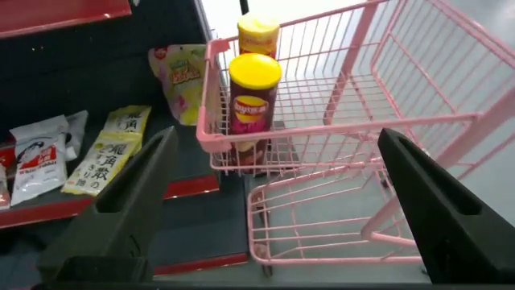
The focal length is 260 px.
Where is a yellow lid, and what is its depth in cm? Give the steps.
Location: (254, 68)
Endpoints: (229, 71), (281, 71)
Size in the image = 281 - 229 = 52 px
Real size ≈ 6.5 cm
Distance = focal length · real size / size in the image = 260 · 6.5 / 52 = 32.5 cm
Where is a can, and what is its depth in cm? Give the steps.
Location: (258, 27)
Endpoints: (239, 32), (277, 37)
Size in the image = √((277 - 239)² + (37 - 32)²) = 38 px
Real size ≈ 6.0 cm
Distance = focal length · real size / size in the image = 260 · 6.0 / 38 = 41.1 cm
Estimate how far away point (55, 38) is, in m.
0.63
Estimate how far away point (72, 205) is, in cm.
62.8
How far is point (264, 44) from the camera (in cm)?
42.4
